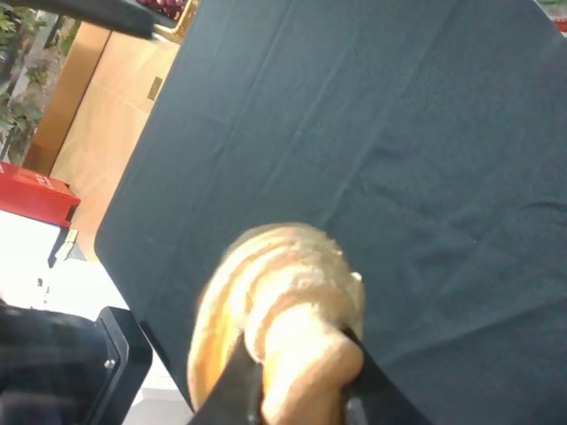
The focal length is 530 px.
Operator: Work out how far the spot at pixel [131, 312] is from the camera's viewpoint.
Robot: roughly 54.1 cm
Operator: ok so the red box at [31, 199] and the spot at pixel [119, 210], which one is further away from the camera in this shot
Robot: the red box at [31, 199]
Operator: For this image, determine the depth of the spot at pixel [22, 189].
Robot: roughly 288.7 cm
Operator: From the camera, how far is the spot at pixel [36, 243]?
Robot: roughly 283.2 cm
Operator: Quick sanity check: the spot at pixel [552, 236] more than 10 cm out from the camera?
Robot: yep
